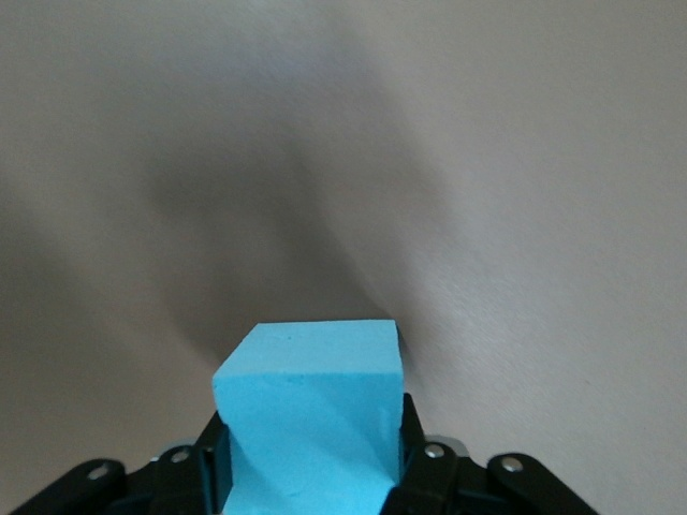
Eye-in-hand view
Q: What's the straight distance from the block seen at (311, 407) over to pixel (67, 64) in cm? No need to be exact.
A: Around 18 cm.
Q: Estimate the camera's range to pixel (396, 209). I need it in cm. No need to be exact.
A: Around 18 cm.
Q: What's the z-distance of the block seen at (311, 407) from the camera in cm? No need to be exact.
A: Around 13 cm.
Q: Pixel (321, 398) is it farther from camera than pixel (236, 63)? Yes or no?
A: No.
Q: How far would I have to move to get from pixel (72, 77) to pixel (236, 63) in a straight line in cm? No need to be exact.
A: Around 7 cm.
Q: the depth at pixel (72, 77) in cm? No need to be exact.
A: Around 18 cm.
Q: Give me the depth of pixel (74, 136). I need it in cm. No need to be exact.
A: Around 18 cm.
